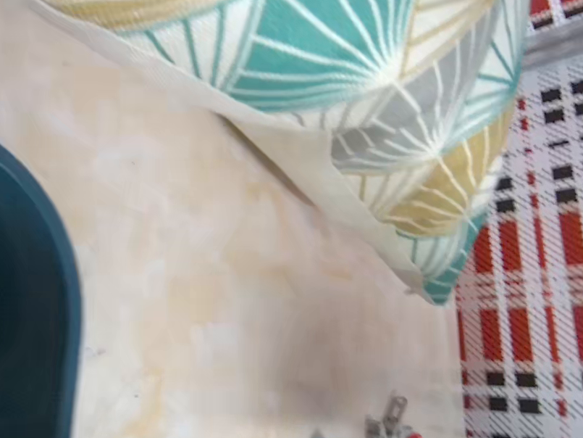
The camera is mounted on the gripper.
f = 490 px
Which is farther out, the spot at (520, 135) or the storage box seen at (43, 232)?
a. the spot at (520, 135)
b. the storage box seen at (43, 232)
a. the spot at (520, 135)
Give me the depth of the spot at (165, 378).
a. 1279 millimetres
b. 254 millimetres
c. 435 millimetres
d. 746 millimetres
b. 254 millimetres
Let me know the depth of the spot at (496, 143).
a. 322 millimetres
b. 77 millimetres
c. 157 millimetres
a. 322 millimetres
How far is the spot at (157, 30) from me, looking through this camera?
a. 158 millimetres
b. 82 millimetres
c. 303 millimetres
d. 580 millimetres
a. 158 millimetres
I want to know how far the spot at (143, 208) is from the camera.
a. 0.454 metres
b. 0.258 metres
b. 0.258 metres
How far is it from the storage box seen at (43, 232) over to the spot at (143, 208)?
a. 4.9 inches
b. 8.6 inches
a. 4.9 inches
